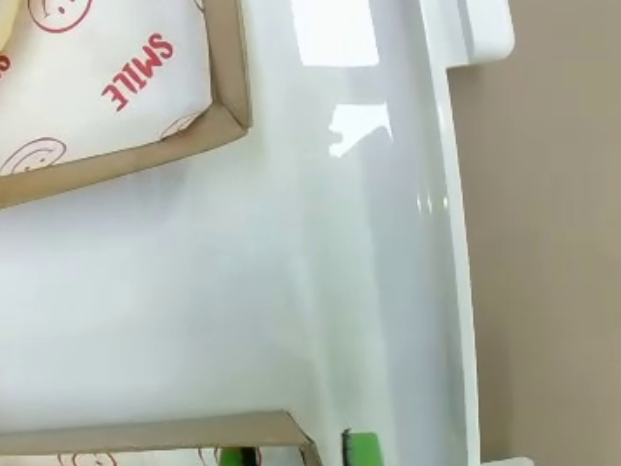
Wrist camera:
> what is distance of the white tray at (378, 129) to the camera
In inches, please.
5.8
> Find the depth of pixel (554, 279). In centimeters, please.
16.5
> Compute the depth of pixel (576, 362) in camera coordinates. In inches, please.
6.7
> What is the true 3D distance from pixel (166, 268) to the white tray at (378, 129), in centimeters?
6.3
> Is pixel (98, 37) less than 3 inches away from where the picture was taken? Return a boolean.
false
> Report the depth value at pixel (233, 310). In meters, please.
0.158
